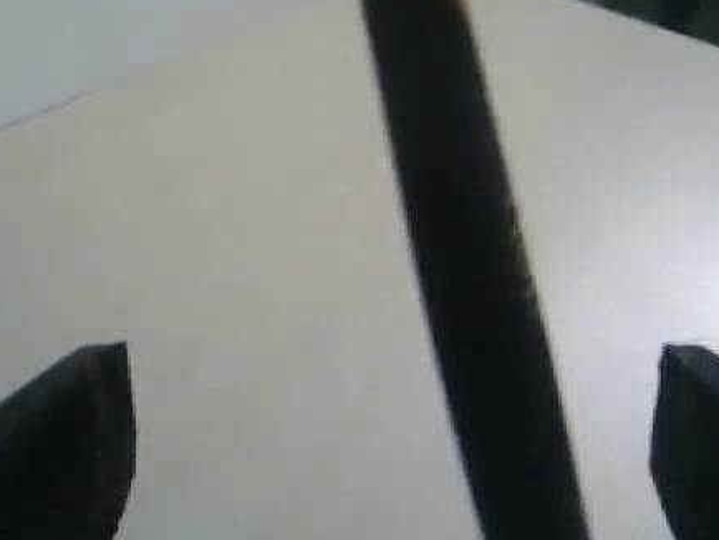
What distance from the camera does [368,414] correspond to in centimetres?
33.6

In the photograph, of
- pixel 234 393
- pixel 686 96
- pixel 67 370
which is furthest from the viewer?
pixel 686 96

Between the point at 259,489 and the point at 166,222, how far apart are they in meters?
0.159

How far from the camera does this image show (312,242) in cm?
41.2

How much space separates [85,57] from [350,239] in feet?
0.669

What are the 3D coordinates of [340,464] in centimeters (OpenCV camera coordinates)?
(-0.7, 7.2, 31.6)

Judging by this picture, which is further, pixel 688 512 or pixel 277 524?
pixel 277 524

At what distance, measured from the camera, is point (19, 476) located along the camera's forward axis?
0.295ft

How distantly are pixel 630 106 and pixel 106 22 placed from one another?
13.76 inches

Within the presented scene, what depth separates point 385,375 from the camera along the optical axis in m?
0.352

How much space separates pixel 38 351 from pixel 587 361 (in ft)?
0.767

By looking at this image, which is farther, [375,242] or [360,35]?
[360,35]

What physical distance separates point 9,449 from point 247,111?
43.1 centimetres

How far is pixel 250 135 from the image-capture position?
0.481m

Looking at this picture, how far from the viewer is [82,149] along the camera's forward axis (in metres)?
0.450

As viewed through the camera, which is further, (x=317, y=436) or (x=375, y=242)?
(x=375, y=242)

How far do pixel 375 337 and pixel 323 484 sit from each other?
79 millimetres

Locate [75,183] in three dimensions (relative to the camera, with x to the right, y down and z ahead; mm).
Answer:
(-147, -45, 427)

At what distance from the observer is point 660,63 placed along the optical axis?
2.013ft

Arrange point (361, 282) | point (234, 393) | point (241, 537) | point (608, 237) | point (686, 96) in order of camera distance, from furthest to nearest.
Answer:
point (686, 96)
point (608, 237)
point (361, 282)
point (234, 393)
point (241, 537)

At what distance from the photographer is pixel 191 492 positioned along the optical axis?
0.301 m

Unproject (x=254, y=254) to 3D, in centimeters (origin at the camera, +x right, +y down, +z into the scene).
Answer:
(-5.1, -0.8, 40.1)

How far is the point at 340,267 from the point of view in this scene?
400mm
